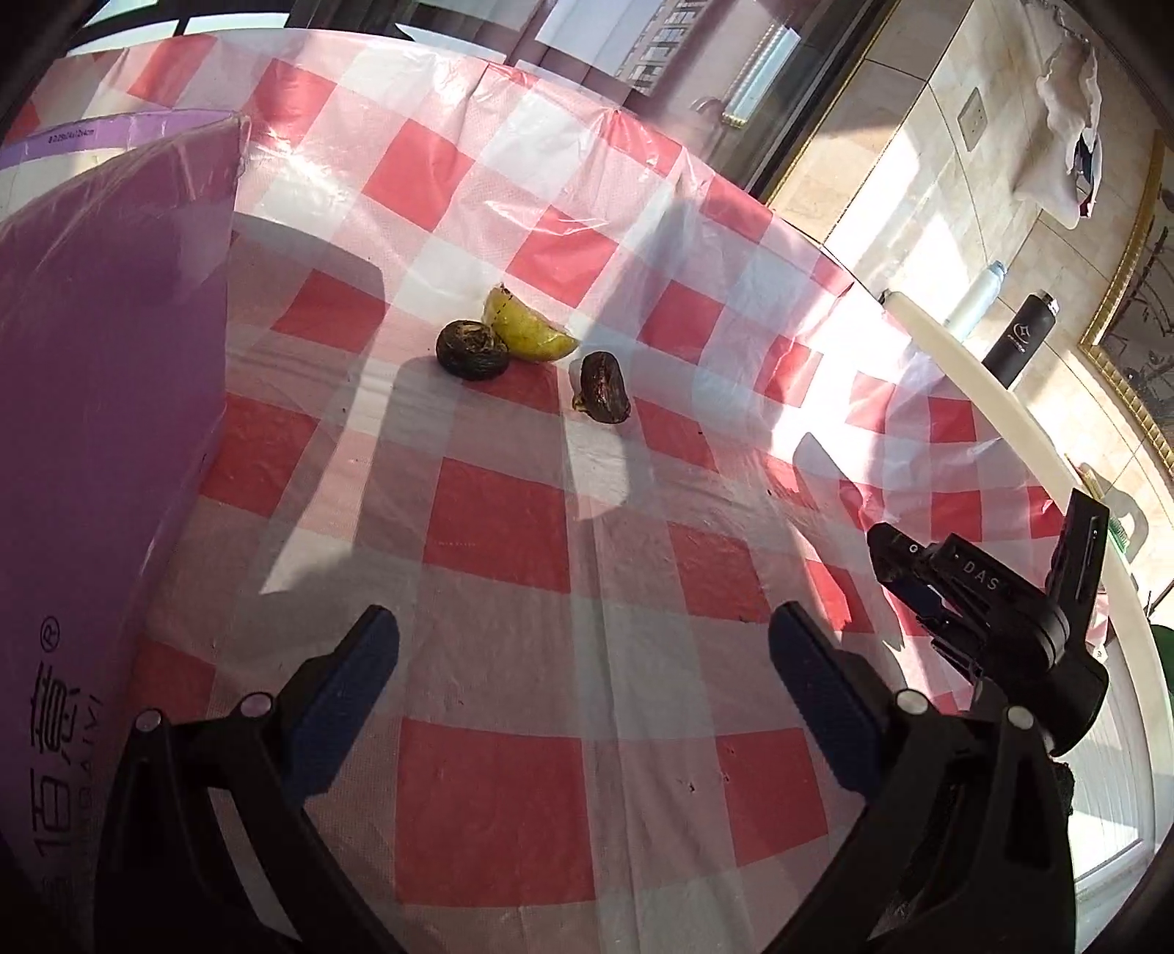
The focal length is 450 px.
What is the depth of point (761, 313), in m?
0.327
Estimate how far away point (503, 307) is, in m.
0.233
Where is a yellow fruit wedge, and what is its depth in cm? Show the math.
Location: (532, 339)
Edges: (509, 352), (539, 311)
Span in pixels = √((539 − 509)² + (352 − 311)²) = 51 px
Actual span ≈ 2.9 cm
Distance = focal length × actual span ÷ span in pixels = 450 × 2.9 ÷ 51 = 25.6 cm
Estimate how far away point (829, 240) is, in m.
0.423
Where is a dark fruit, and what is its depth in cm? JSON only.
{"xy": [470, 349], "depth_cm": 22.1}
